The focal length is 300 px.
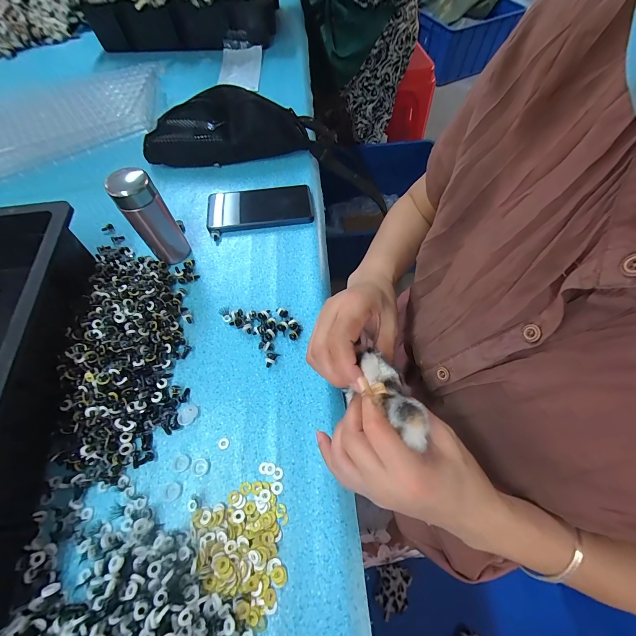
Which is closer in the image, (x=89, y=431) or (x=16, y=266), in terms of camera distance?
(x=89, y=431)

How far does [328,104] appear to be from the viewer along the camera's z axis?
1269 millimetres

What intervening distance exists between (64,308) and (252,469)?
0.979ft

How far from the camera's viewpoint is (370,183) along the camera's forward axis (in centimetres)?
140.5

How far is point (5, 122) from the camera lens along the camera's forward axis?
0.514m

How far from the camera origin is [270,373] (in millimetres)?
364

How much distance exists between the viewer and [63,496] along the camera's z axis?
0.302 metres

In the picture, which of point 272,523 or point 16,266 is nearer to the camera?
point 272,523

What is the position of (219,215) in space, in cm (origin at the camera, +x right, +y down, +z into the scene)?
(-16.2, -16.9, 49.4)

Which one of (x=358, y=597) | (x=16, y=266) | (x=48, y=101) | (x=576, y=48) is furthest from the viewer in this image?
(x=48, y=101)

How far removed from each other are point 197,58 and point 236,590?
100.8 cm

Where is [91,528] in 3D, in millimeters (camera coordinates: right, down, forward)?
(-221, 205, 292)

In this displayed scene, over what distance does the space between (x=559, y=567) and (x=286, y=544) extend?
22.1cm

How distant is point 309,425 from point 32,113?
0.714m

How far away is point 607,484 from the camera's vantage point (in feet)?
0.642

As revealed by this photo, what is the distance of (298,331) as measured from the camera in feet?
1.264

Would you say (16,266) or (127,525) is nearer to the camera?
(127,525)

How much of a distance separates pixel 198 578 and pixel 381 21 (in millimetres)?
1515

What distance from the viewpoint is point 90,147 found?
0.488 metres

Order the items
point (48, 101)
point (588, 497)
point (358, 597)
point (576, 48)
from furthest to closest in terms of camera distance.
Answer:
point (48, 101)
point (358, 597)
point (588, 497)
point (576, 48)

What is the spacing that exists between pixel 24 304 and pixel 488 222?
456 mm

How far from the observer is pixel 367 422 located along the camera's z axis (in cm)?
20.5

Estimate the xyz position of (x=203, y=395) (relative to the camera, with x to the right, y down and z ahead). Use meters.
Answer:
(-0.135, 0.092, 0.353)
